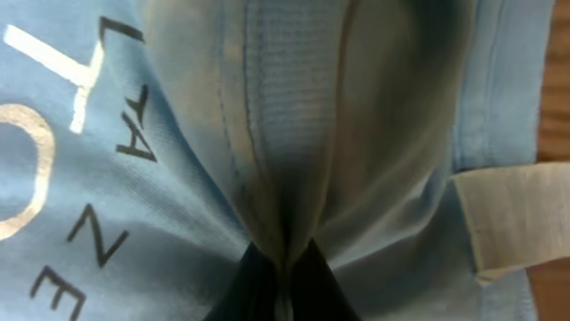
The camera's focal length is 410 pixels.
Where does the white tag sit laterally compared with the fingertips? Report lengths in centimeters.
8.7 centimeters to the right
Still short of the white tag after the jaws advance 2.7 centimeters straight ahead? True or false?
True
